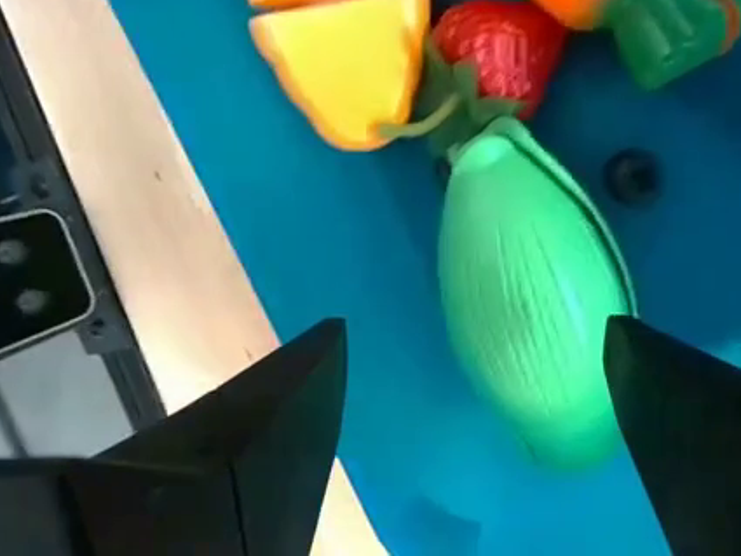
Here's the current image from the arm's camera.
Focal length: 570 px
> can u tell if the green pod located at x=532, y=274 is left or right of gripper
right
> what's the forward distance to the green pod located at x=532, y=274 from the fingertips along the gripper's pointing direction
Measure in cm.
2.7
